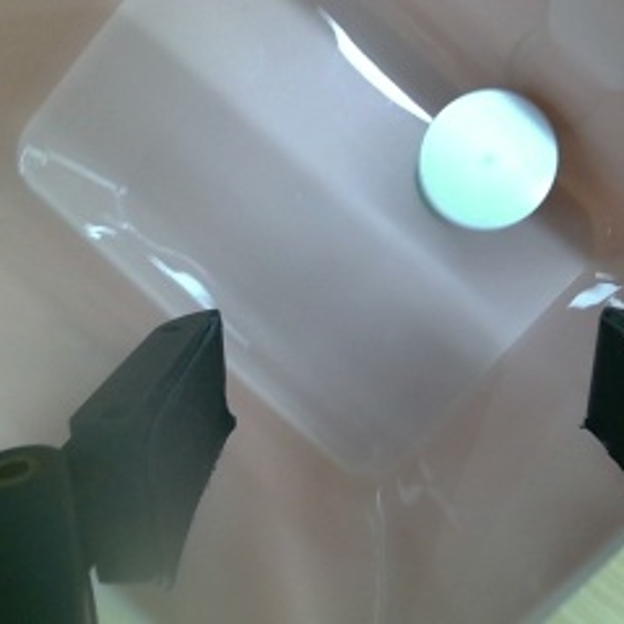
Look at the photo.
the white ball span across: 40 mm
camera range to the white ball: 165 mm
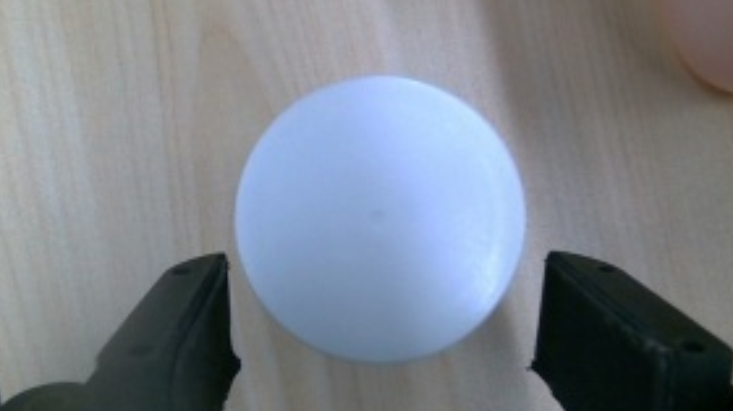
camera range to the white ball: 81 mm
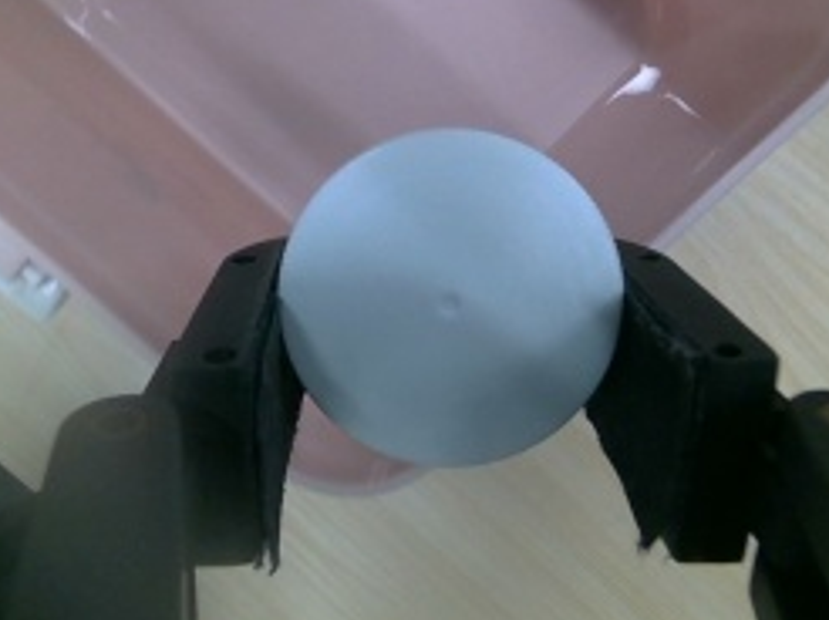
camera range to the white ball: 83 mm
